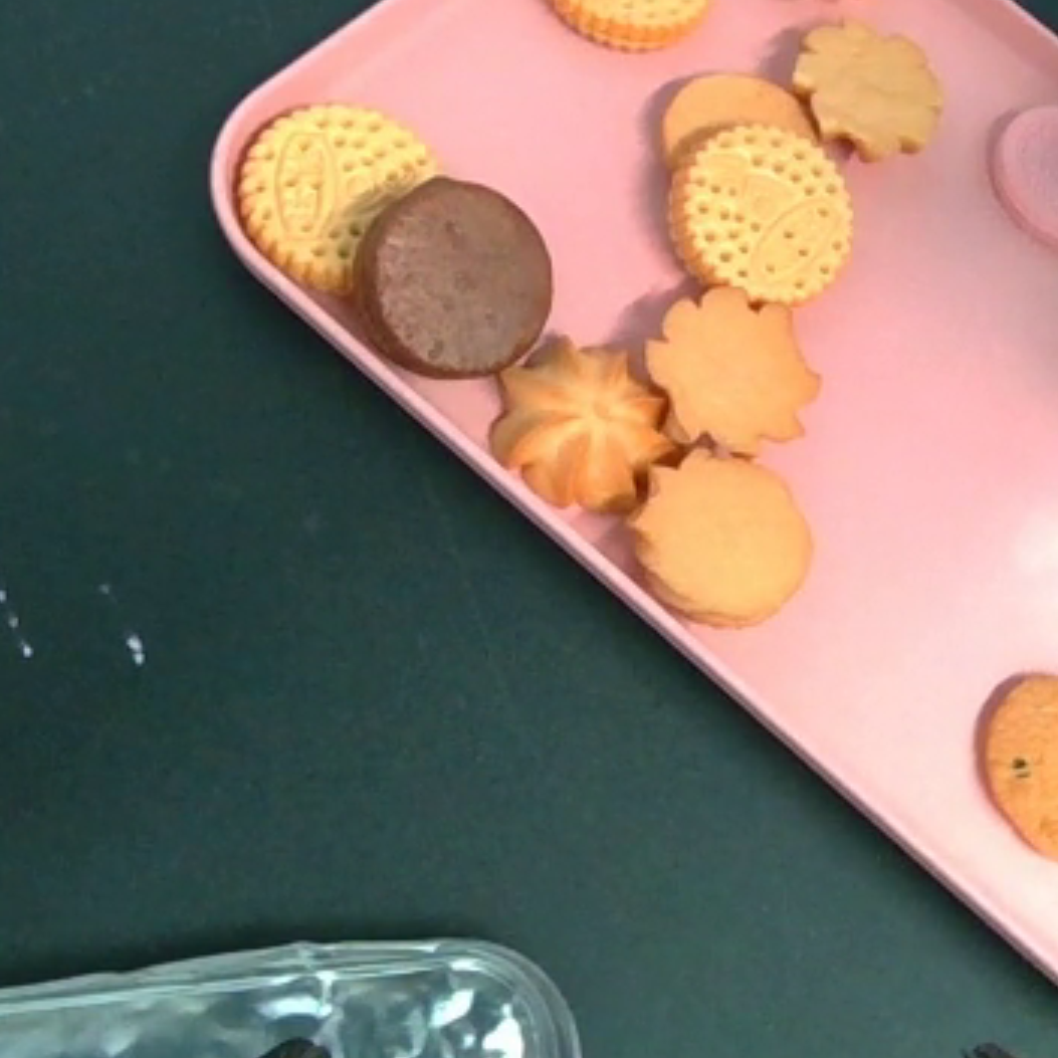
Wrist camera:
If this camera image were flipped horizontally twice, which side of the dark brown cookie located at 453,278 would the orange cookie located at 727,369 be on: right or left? Right
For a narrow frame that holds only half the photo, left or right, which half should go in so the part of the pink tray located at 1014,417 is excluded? Left
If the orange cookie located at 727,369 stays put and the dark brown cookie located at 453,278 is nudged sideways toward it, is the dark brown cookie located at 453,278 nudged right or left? Right
